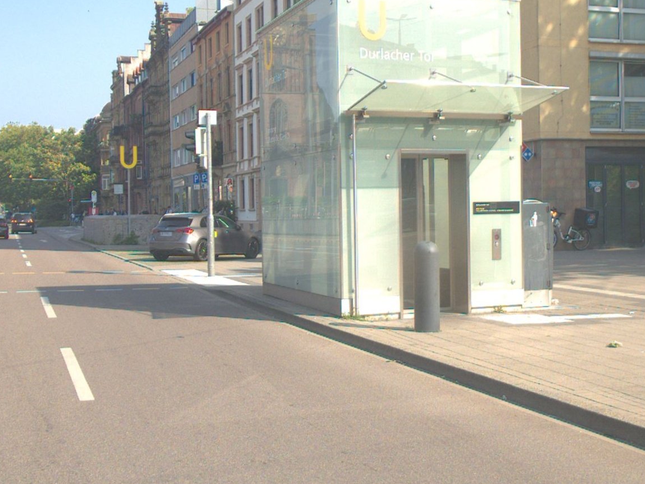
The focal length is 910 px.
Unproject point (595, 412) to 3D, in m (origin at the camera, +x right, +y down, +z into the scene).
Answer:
(1.99, 1.18, 6.65)

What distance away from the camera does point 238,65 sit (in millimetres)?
63174

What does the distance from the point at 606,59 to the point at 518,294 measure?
17789mm

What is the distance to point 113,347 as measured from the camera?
10.7 meters

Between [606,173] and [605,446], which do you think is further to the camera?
[606,173]

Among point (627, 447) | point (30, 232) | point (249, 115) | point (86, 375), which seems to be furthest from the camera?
point (30, 232)

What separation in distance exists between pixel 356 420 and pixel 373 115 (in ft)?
18.2

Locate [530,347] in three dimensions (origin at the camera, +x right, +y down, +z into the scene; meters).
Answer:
(2.24, 1.08, 9.80)

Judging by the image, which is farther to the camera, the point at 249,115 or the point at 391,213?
the point at 249,115

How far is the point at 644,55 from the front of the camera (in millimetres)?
28749

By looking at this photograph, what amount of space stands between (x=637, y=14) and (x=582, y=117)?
389 centimetres

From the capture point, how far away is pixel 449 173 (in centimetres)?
1293

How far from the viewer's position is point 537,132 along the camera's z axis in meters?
27.7

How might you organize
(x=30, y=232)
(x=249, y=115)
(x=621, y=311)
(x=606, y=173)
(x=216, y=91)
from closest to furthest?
(x=621, y=311) < (x=606, y=173) < (x=249, y=115) < (x=216, y=91) < (x=30, y=232)

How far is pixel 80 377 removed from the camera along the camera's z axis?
883 centimetres

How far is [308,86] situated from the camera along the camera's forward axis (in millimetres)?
12880

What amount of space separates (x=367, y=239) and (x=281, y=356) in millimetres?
2496

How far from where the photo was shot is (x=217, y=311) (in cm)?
1451

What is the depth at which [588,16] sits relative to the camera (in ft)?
92.1

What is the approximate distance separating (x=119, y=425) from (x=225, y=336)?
472 cm

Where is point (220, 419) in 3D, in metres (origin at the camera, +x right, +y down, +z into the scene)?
(-0.79, 1.31, 7.08)

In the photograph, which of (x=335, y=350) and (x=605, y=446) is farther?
(x=335, y=350)

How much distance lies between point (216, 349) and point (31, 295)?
780 centimetres
